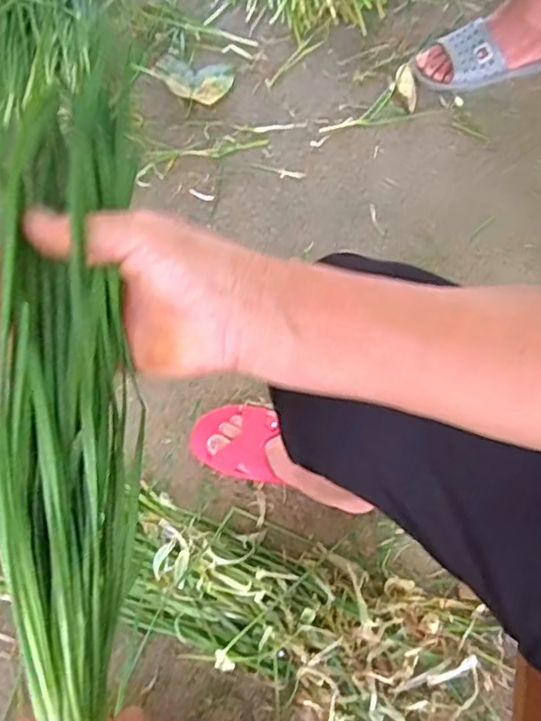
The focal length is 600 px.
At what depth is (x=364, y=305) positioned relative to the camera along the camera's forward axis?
0.277m

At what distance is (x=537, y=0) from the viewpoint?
85.1cm

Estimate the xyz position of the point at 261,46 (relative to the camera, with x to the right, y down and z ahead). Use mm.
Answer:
(-13, -530, 1030)

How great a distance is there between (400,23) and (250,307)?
0.946 m

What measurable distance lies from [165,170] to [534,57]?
0.611 meters

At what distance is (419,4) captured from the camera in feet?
3.348

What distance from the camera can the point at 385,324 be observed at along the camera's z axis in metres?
0.271

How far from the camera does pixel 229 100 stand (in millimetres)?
991

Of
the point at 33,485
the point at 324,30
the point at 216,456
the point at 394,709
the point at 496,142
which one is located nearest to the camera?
the point at 33,485

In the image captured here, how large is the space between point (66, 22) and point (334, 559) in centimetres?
95.2

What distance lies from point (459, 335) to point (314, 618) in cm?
48.8

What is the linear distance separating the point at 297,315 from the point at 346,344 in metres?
0.026

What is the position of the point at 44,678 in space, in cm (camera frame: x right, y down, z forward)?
(-9.6, 13.6, 26.1)

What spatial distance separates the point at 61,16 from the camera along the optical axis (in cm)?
103.1

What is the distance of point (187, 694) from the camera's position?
65.5 centimetres

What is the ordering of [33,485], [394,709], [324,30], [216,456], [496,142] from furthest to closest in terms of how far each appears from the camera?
[324,30], [496,142], [216,456], [394,709], [33,485]

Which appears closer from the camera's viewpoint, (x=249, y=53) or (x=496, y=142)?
(x=496, y=142)

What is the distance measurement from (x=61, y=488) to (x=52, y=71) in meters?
0.948

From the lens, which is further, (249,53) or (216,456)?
(249,53)

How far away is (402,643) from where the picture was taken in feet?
2.112

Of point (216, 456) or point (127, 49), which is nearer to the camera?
point (216, 456)

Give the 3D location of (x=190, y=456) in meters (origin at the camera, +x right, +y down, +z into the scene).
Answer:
(-0.101, 0.124, 0.774)

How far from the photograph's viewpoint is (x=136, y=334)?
294 mm
